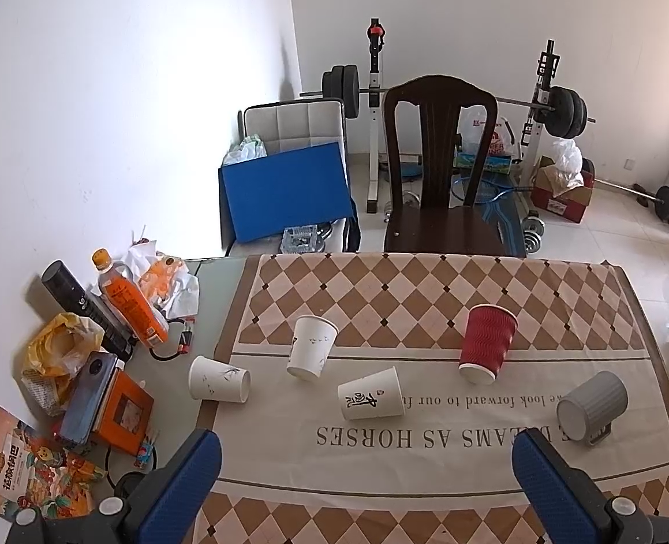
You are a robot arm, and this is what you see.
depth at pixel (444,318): 62.2cm.
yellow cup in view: No.
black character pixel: (369,395)
